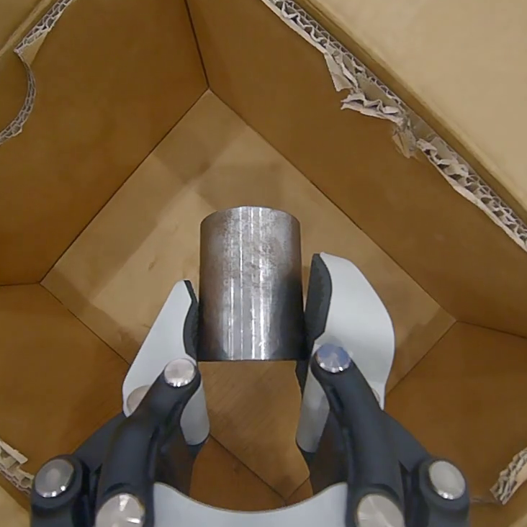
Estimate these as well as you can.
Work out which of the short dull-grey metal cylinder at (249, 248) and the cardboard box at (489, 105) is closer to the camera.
The short dull-grey metal cylinder is nearer the lens.
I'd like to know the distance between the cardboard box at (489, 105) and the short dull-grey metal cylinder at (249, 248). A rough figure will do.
Looks like 120 millimetres.
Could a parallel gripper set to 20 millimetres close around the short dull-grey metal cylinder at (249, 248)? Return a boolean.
False
